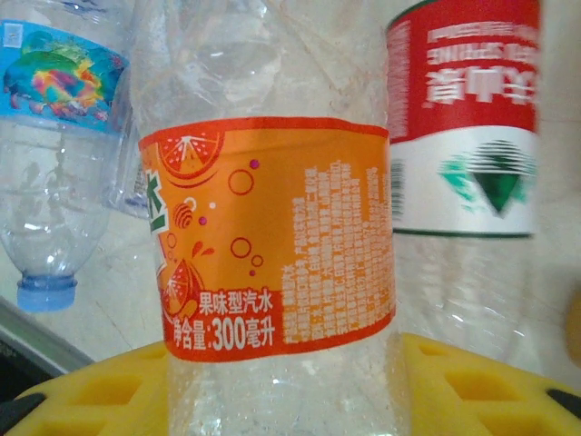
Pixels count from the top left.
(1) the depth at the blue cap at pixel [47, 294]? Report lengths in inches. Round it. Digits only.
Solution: 9
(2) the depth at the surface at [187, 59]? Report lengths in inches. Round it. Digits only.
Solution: 3
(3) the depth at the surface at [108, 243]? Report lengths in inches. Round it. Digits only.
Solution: 10
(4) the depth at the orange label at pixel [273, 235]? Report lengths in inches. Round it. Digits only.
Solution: 2
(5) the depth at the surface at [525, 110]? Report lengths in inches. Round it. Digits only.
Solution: 5
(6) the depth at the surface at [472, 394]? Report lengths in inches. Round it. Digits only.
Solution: 3
